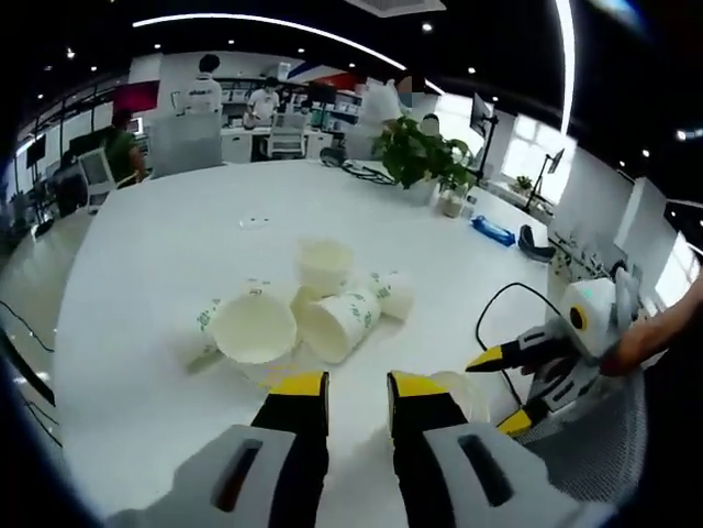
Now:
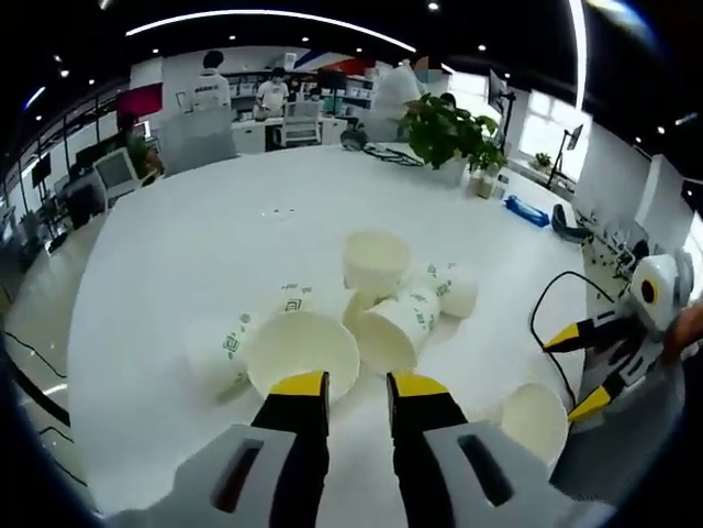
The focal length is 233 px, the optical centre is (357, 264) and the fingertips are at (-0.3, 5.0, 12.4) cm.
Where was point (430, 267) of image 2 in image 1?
[373, 273]
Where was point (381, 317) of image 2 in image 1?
[323, 309]
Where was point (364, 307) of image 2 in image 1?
[310, 299]
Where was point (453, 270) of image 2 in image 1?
[393, 276]
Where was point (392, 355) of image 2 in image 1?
[330, 341]
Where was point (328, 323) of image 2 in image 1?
[278, 308]
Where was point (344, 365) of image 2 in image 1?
[283, 340]
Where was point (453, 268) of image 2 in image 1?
[393, 275]
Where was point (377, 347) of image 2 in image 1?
[318, 332]
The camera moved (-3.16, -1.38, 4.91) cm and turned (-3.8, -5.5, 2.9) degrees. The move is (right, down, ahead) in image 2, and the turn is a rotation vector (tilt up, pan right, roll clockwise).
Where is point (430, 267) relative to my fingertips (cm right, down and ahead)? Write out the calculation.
Same point in image 1: (373, 273)
Lens distortion: too large to triangulate
Estimated depth ≈ 26.0 cm
Right of the camera ≈ 8.4 cm
Down from the camera ≈ 0.4 cm
Offset = (right, down, depth) - fingertips = (8.4, 0.4, 26.0) - (-0.3, 5.0, 12.4) = (8.7, -4.6, 13.6) cm
Is that point where the fingertips would close? no
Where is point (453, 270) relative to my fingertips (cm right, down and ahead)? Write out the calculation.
Same point in image 1: (393, 276)
Lens distortion: too large to triangulate
Estimated depth ≈ 25.3 cm
Right of the camera ≈ 11.1 cm
Down from the camera ≈ 0.7 cm
Offset = (right, down, depth) - fingertips = (11.1, 0.7, 25.3) - (-0.3, 5.0, 12.4) = (11.4, -4.3, 12.9) cm
Is that point where the fingertips would close? no
